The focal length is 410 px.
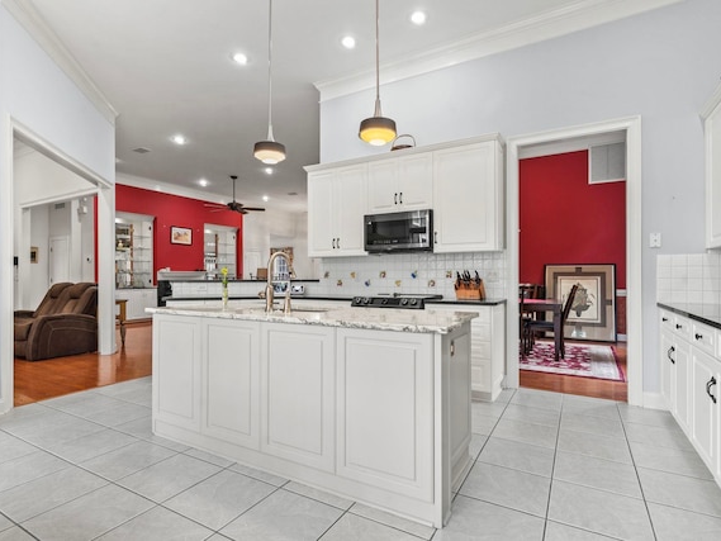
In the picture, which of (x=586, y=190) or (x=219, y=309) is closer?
(x=219, y=309)

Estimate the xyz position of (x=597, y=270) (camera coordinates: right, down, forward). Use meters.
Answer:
(3.81, 0.00, 6.55)

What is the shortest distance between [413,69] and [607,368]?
3.94 meters

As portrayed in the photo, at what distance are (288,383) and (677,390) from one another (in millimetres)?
2453

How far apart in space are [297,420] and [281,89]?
409cm

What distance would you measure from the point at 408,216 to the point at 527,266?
4.05 metres

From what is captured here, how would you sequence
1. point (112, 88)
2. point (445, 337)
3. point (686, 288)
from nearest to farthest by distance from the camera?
1. point (445, 337)
2. point (686, 288)
3. point (112, 88)

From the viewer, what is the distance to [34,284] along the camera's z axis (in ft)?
27.9

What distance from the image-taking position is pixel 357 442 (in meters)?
1.88

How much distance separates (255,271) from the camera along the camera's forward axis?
1218 cm

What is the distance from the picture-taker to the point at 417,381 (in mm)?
1730

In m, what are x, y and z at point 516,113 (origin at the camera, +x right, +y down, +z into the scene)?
(1.44, -1.46, 3.77)

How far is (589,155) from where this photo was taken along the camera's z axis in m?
6.61

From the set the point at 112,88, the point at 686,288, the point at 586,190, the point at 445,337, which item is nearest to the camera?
the point at 445,337

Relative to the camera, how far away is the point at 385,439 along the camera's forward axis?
181cm

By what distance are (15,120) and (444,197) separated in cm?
369

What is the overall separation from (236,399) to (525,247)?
20.3 feet

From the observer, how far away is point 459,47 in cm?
396

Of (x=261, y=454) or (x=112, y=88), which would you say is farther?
(x=112, y=88)

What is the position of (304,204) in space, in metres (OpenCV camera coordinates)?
(-1.69, -2.00, 12.32)

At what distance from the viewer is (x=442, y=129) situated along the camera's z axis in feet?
13.5

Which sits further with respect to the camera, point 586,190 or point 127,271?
point 127,271

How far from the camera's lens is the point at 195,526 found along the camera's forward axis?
5.57 ft
